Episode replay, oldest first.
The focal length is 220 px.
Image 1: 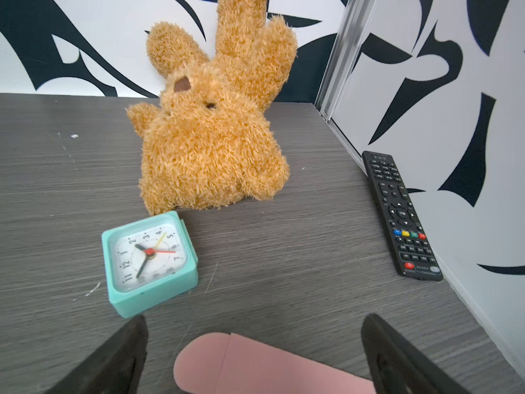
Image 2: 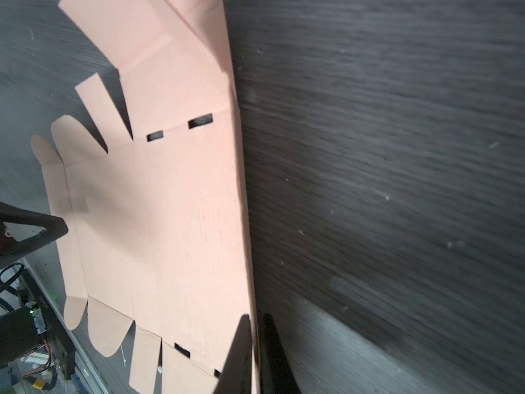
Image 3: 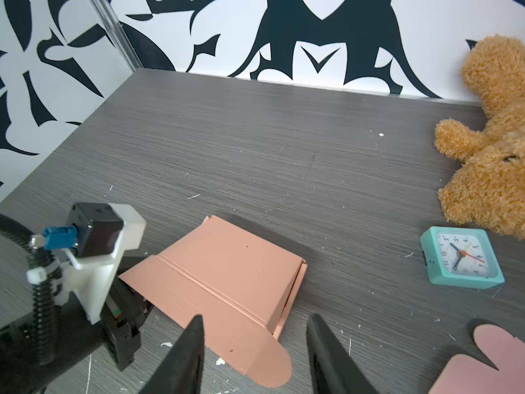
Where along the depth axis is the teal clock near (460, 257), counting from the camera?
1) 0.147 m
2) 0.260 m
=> 2
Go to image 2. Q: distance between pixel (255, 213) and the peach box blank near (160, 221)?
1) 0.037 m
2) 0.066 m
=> 2
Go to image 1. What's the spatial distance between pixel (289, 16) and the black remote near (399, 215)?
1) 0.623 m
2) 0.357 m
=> 2
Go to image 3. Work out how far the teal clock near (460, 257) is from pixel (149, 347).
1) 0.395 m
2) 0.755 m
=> 1
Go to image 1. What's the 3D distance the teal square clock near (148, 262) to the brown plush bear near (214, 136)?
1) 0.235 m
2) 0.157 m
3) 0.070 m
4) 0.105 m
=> 4
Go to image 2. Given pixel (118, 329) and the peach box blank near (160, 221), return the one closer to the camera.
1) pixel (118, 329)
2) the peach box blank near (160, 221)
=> 2
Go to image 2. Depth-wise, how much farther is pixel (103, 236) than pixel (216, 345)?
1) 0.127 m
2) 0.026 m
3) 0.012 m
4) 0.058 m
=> 4
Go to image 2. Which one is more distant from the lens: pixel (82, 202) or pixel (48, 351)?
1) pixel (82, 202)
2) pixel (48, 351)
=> 2
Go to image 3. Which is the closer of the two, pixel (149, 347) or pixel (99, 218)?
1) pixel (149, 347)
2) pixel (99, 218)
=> 2
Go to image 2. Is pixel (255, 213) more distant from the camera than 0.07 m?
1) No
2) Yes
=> 2
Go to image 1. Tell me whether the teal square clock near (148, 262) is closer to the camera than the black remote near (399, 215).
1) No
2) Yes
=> 2
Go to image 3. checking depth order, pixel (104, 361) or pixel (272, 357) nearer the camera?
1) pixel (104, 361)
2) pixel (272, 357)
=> 2
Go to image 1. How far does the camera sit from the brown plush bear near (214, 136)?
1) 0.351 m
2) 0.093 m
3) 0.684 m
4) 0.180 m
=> 4
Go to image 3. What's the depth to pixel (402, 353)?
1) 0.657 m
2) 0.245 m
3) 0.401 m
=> 2
